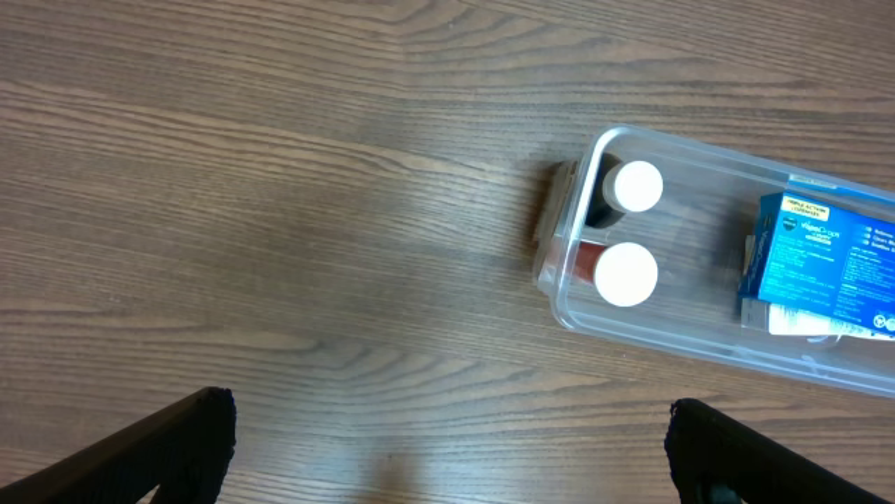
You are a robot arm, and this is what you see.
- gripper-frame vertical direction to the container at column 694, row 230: down
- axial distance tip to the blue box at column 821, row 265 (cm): 22.3
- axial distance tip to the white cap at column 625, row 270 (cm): 14.3
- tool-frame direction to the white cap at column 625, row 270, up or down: down
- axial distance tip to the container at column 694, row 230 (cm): 29.0
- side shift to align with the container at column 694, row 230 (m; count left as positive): -0.212
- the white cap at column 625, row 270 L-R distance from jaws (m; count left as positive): -0.095
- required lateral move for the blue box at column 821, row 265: right
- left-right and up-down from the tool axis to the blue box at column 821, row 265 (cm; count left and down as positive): -27.4, 8.1
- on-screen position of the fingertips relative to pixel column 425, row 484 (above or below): above
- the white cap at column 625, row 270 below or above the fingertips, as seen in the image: above
